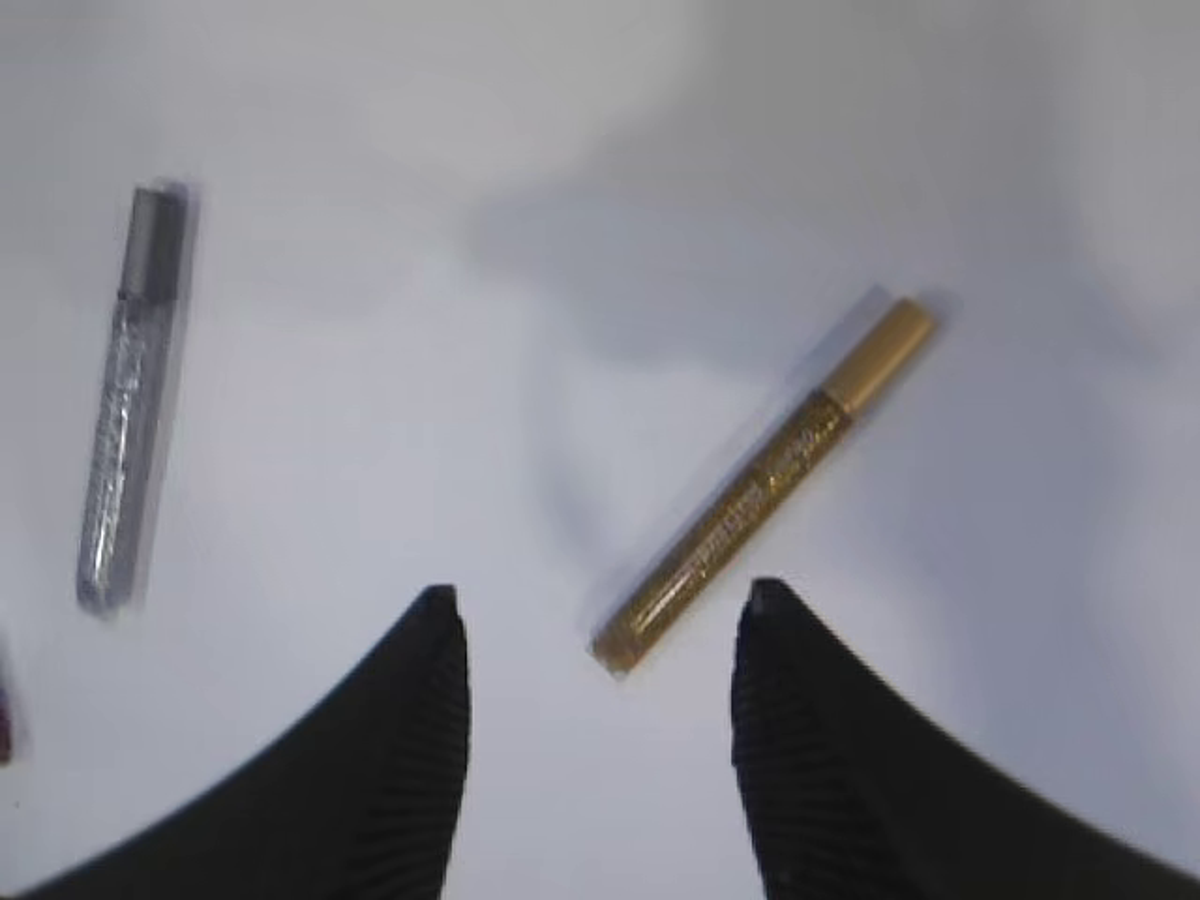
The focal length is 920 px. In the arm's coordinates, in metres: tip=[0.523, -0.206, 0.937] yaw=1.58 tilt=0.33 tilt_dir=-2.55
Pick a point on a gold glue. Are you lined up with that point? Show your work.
Gold glue: pixel (767, 486)
Spot straight below the gripper: (680, 427)
Offset right in the image ≈ 0.025 m
Offset up in the image ≈ -0.013 m
Image right, in the arm's axes = (cos(yaw), sin(yaw)) = (cos(1.58), sin(1.58)) = (-0.009, 1.000)
Image up, in the arm's axes = (-sin(yaw), cos(yaw)) = (-1.000, -0.009)
Move = offset right · image right + offset up · image up = 0.025 · (-0.009, 1.000) + (-0.013) · (-1.000, -0.009) = (0.013, 0.025) m
Target = tip + move = (0.523, -0.206) + (0.013, 0.025) = (0.536, -0.181) m
Distance to move = √(0.013² + 0.025²) = 0.028 m
Lined up (within 0.02 m)? 0.028 ≥ 0.02, so no
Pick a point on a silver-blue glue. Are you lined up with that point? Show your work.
Silver-blue glue: pixel (126, 398)
Spot straight below the gripper: (680, 427)
Offset right in the image ≈ -0.166 m
Offset up in the image ≈ 0.006 m
Image right, in the arm's axes = (cos(yaw), sin(yaw)) = (cos(1.58), sin(1.58)) = (-0.009, 1.000)
Image up, in the arm's axes = (-sin(yaw), cos(yaw)) = (-1.000, -0.009)
Move = offset right · image right + offset up · image up = -0.166 · (-0.009, 1.000) + 0.006 · (-1.000, -0.009) = (-0.005, -0.166) m
Target = tip + move = (0.523, -0.206) + (-0.005, -0.166) = (0.518, -0.372) m
Distance to move = √((-0.005)² + (-0.166)²) = 0.166 m
Lined up (within 0.02 m)? 0.166 ≥ 0.02, so no
